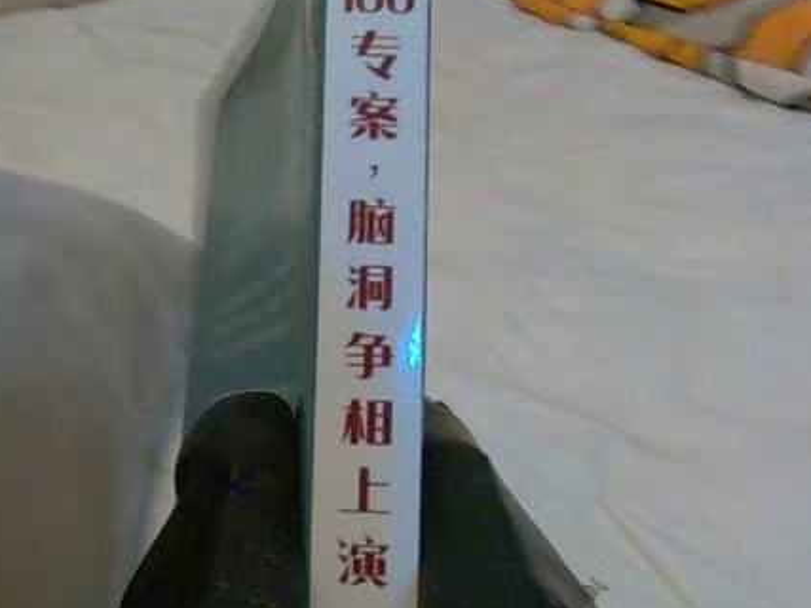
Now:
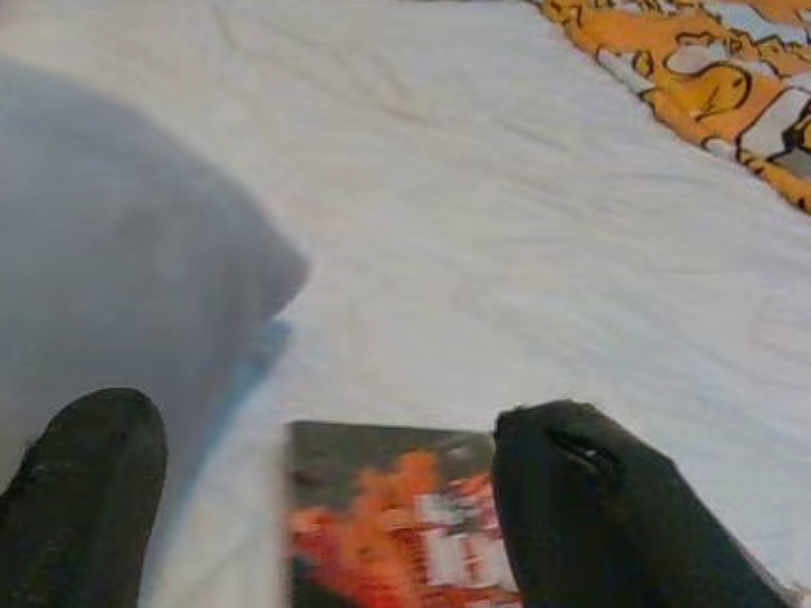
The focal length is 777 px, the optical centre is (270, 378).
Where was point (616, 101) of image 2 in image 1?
[481, 4]
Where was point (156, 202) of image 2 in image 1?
[49, 255]
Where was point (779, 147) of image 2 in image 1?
[633, 7]
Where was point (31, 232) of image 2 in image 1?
out of view
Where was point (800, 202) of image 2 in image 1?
[663, 54]
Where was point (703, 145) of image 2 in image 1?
[568, 24]
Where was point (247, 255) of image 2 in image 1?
[147, 271]
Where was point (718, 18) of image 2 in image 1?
out of view
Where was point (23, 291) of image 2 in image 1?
out of view
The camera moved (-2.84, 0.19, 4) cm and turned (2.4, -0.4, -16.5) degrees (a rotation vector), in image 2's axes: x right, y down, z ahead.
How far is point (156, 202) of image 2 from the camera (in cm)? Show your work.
Match in image 1: (49, 255)
Lens distortion: small
With the camera's turn undone = (49, 255) rotated by (-2.4, 0.4, 16.5) degrees = (95, 232)
Shift in x = 95 - 156 = -61 px
Pixels from centre = 95 - 270 = -175 px
Depth = (focal length * move right - pixels from centre * move ahead) / shift = (777 * (-2.84) - (-175) * 4) / (-61) = (-2206.68 - (-700)) / (-61) = -1506.68 / (-61) = 24.7 cm
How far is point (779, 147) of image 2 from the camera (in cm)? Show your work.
Match in image 1: (633, 7)
Lens distortion: small
With the camera's turn undone = (633, 7) rotated by (-2.4, 0.4, 16.5) degrees = (719, 161)
Shift in x = 719 - 779 = -60 px
Pixels from centre = 719 - 270 = 449 px
Depth = (focal length * move right - pixels from centre * move ahead) / shift = (777 * (-2.84) - 449 * 4) / (-60) = (-2206.68 - 1796) / (-60) = -4002.68 / (-60) = 66.7 cm
